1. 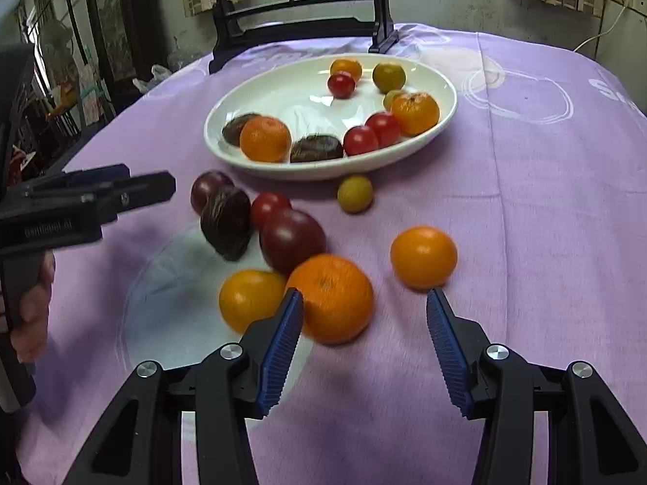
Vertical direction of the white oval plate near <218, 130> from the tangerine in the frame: up
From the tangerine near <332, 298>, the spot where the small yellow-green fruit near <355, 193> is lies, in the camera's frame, 8 millimetres right, 54 millimetres up and 70 millimetres forward.
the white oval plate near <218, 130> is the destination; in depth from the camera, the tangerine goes farther
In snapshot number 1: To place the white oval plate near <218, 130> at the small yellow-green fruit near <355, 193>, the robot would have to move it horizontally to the right in the image.
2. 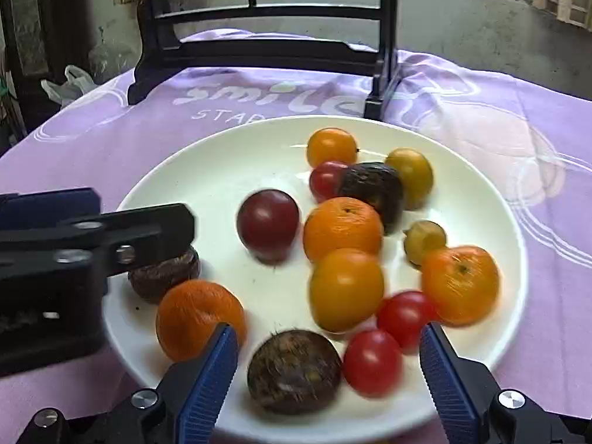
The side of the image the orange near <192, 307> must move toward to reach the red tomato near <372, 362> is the right.
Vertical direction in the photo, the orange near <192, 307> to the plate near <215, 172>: up.
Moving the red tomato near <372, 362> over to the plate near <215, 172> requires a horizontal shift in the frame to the left.
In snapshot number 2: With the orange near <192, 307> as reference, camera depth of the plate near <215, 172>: farther.
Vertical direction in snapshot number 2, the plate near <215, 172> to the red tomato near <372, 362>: down.
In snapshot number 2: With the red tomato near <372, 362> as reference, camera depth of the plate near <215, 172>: farther.
